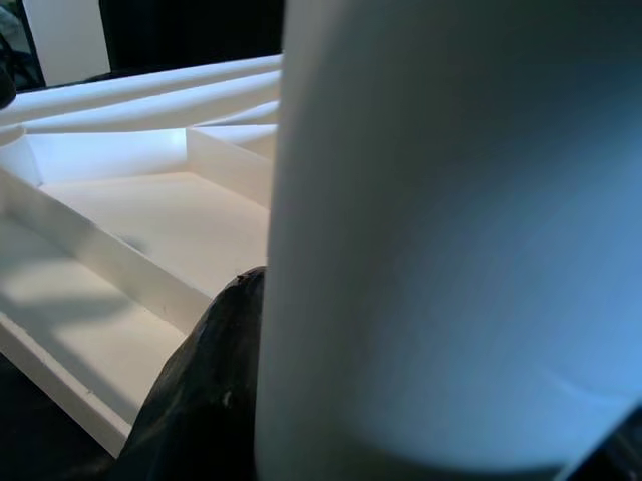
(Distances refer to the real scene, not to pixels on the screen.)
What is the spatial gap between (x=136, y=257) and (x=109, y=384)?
6.3 cm

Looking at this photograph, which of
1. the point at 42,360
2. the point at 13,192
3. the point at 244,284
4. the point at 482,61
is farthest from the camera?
the point at 13,192

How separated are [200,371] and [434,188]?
0.145 feet

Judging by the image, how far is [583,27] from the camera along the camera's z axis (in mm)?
41

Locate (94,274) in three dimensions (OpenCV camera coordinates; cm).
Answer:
(-11.7, 2.1, 20.7)

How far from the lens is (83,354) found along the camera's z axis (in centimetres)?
16.2

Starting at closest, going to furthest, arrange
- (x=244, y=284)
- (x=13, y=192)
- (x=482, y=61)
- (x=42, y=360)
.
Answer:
(x=482, y=61) → (x=244, y=284) → (x=42, y=360) → (x=13, y=192)

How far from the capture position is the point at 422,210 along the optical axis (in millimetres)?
50

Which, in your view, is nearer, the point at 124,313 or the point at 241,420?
the point at 241,420

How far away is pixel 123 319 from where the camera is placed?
0.184 metres

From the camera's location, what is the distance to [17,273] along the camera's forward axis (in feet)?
0.653

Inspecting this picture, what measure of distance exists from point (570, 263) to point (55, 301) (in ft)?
0.684

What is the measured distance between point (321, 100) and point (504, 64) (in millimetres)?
22

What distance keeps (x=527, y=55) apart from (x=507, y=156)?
0.42 inches

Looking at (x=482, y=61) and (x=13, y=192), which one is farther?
(x=13, y=192)

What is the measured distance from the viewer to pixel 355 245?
54 millimetres

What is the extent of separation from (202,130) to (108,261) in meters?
0.129

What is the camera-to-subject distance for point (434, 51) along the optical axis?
45 mm

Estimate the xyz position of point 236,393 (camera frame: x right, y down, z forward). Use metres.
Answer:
(-0.013, 0.024, 0.061)

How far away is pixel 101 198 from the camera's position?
0.262 metres

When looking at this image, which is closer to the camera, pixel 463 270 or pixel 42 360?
pixel 463 270

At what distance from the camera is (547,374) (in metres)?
0.053

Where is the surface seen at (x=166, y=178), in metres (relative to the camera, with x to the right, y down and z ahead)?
(-0.116, -0.041, 0.301)
